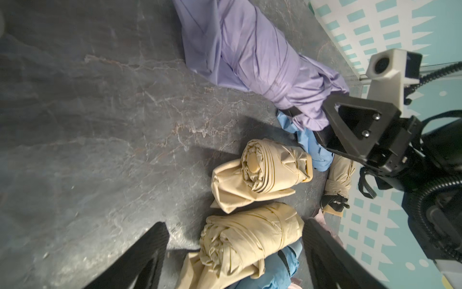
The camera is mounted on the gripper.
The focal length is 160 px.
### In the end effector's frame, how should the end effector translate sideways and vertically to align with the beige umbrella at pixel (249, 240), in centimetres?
right 1.9 cm, then down 9.0 cm

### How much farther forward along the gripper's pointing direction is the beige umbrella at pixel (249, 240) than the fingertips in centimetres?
about 5.4 cm

